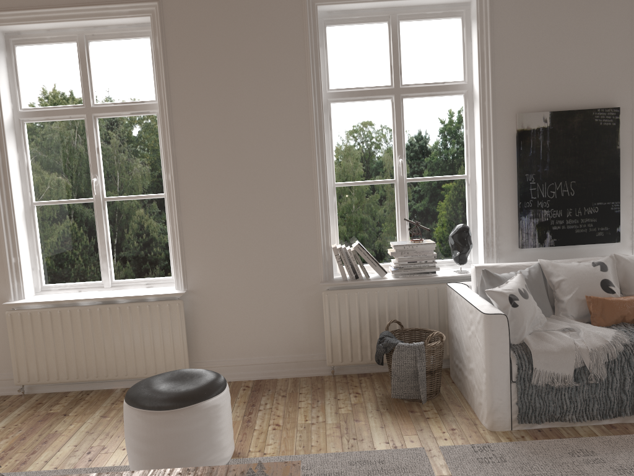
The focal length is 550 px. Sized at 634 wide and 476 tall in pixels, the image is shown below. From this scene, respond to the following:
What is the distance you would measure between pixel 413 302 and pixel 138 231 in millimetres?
2029

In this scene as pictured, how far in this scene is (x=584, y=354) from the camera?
9.24 ft

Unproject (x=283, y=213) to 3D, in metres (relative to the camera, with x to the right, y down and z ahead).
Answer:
(-0.23, -0.17, 3.76)

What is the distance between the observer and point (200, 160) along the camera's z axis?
3.72 metres

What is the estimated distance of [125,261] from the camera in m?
4.00

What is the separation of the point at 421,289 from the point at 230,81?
6.24ft

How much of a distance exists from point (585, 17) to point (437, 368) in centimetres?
250

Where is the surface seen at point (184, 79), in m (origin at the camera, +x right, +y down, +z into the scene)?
(-0.88, -1.06, 3.66)

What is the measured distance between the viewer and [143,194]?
12.9ft

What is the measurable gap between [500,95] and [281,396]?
246 cm

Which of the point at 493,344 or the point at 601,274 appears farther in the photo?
the point at 601,274

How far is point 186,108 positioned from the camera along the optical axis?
3680 mm

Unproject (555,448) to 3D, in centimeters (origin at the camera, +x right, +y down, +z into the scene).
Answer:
(116, 103, 268)

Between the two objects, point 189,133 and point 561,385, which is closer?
point 561,385

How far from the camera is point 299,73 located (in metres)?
3.66

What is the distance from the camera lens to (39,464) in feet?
9.35

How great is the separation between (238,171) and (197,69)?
72 cm

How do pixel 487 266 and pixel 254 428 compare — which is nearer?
pixel 254 428

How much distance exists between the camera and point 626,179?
3.74 metres

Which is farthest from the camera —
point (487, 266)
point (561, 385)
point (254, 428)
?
point (487, 266)

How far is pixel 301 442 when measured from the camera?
2.91m

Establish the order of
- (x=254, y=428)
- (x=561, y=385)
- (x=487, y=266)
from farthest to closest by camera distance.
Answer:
(x=487, y=266) → (x=254, y=428) → (x=561, y=385)

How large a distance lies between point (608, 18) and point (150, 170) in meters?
3.28
